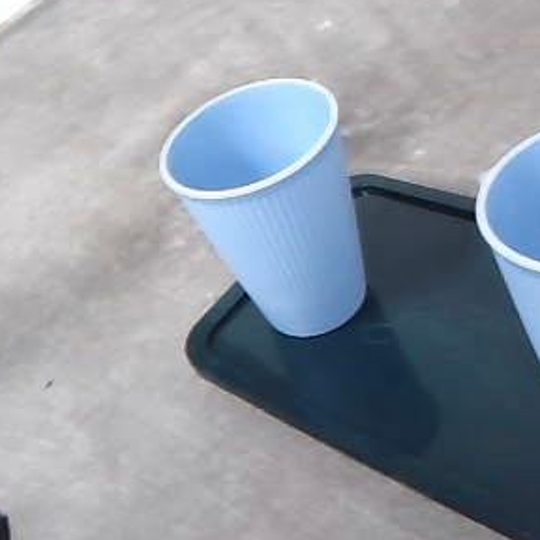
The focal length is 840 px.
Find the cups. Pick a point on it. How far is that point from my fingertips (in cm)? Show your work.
Where the fingertips would meet: pixel (301, 534), depth: about 12.3 cm
Cups: pixel (267, 203), depth: about 35.7 cm
Forward = object depth - fingertip depth = 35.7 - 12.3 = 23.4 cm
Right of the fingertips: about -1.3 cm
Down from the fingertips: about -8.4 cm
Straight-line distance = sqrt(forward^2 + right^2 + down^2) = sqrt(23.4^2 + (-1.3)^2 + (-8.4)^2) = 24.9 cm
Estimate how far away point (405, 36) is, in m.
0.607
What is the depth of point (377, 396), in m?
0.394
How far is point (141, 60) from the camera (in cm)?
72.1
